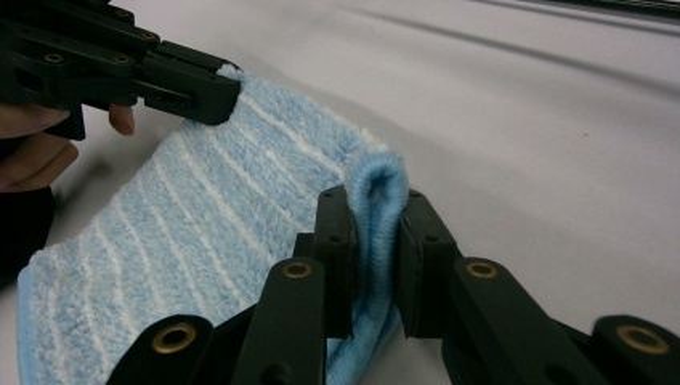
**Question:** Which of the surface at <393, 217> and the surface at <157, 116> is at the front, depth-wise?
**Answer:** the surface at <393, 217>

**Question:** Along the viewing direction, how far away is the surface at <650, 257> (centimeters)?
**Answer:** ~8.7 cm

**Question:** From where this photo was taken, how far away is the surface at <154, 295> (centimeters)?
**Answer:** ~11.8 cm

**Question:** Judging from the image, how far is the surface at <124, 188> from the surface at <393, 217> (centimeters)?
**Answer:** ~15.4 cm

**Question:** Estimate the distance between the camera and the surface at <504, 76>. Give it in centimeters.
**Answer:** ~12.8 cm

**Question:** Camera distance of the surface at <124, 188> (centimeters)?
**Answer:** ~17.8 cm

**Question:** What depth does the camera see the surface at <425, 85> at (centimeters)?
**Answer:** ~14.2 cm

